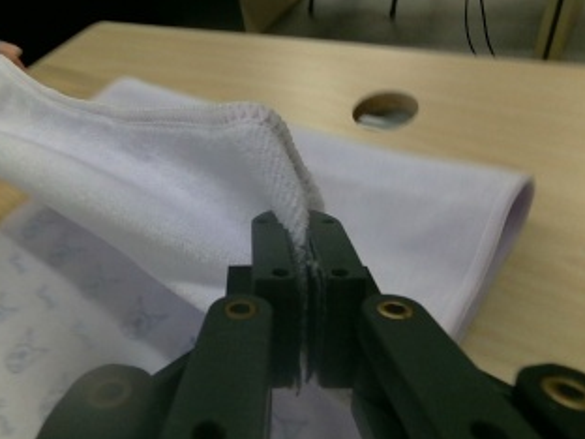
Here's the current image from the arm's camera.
**Given point (443, 25) and point (171, 333), return the one farther from the camera.
A: point (443, 25) B: point (171, 333)**
A

**Compare the depth of point (269, 14) and point (486, 229). Which is farther?
A: point (269, 14) B: point (486, 229)**
A

**Which of these is closer to the viewer: point (199, 15) or point (255, 94)?
A: point (255, 94) B: point (199, 15)**
A

